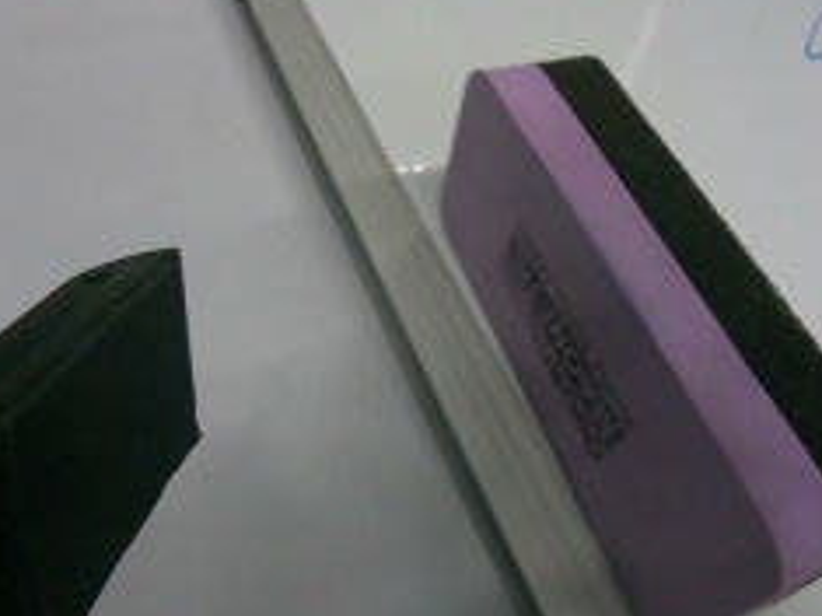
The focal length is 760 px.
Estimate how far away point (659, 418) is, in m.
0.128
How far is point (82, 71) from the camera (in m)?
0.220
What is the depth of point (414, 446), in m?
0.165
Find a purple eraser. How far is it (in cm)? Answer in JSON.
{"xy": [715, 516], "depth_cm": 12.0}
